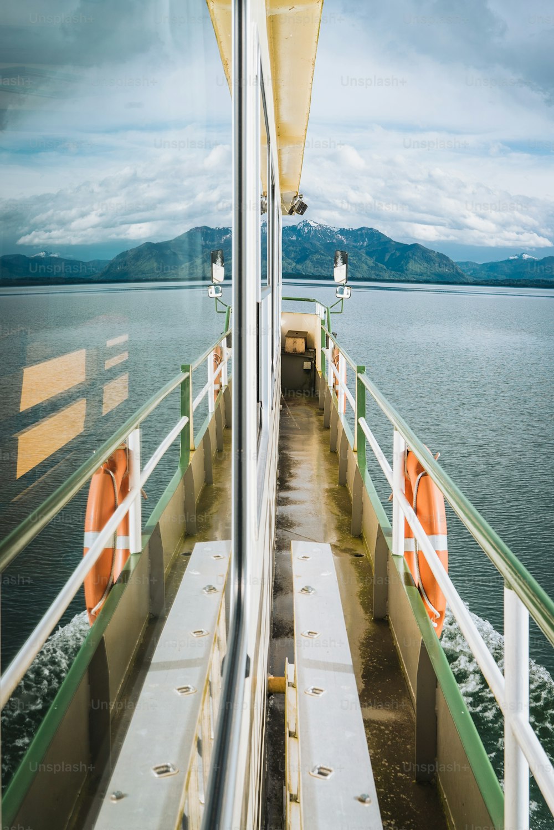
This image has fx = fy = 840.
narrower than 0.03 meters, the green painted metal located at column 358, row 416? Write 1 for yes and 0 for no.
0
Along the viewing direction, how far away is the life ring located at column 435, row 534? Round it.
3.4 meters
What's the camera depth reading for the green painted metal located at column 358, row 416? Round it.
4.5 meters
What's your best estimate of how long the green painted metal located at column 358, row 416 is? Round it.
0.6 meters
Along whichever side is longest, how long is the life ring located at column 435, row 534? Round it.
0.8 meters
